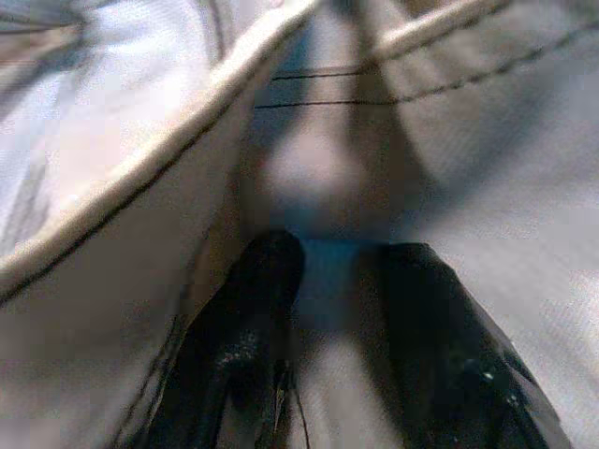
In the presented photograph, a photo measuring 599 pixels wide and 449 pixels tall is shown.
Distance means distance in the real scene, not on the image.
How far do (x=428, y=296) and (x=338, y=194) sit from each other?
3.1 cm

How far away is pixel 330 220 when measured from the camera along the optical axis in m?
0.09

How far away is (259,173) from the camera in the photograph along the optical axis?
87mm

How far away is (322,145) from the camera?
8.7 centimetres

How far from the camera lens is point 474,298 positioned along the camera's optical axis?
7.5 cm

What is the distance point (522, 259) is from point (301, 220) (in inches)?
1.91

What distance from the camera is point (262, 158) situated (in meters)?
0.09

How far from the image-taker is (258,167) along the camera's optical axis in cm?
8.7

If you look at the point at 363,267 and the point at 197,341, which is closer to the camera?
the point at 197,341

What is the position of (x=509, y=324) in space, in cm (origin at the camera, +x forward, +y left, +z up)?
(7.6, -4.1, -2.0)

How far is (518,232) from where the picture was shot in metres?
0.08

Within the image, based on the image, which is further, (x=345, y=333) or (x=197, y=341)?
(x=345, y=333)

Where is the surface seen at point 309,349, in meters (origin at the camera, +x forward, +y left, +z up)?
(0.088, -0.001, -0.029)

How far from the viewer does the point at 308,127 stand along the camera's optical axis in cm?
8.8

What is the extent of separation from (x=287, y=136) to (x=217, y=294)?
3.8 cm

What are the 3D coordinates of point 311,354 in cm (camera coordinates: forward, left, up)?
(8.7, -0.2, -3.0)

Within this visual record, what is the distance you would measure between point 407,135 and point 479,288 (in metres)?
0.04

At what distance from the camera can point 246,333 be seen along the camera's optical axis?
0.201 ft
